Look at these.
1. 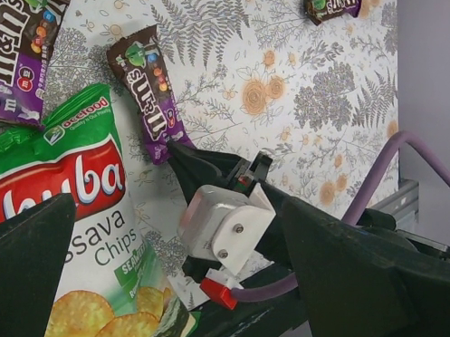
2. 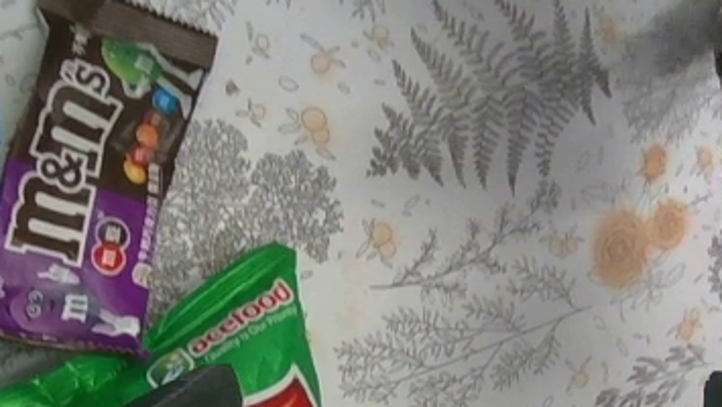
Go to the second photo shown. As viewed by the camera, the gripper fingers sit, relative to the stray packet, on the right.
